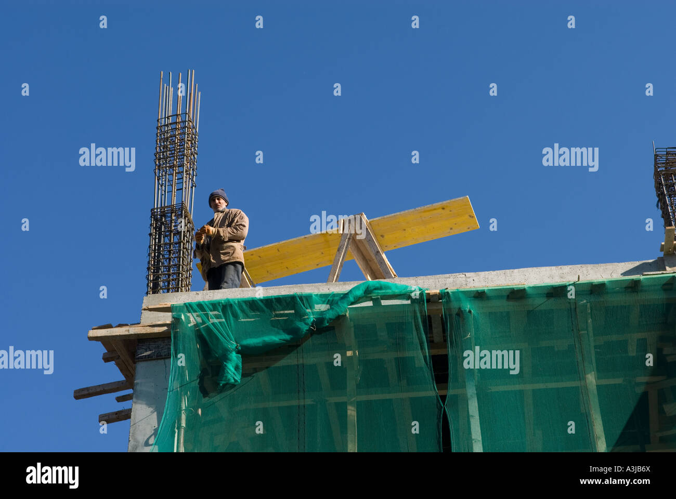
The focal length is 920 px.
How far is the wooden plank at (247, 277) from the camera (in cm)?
1657.8
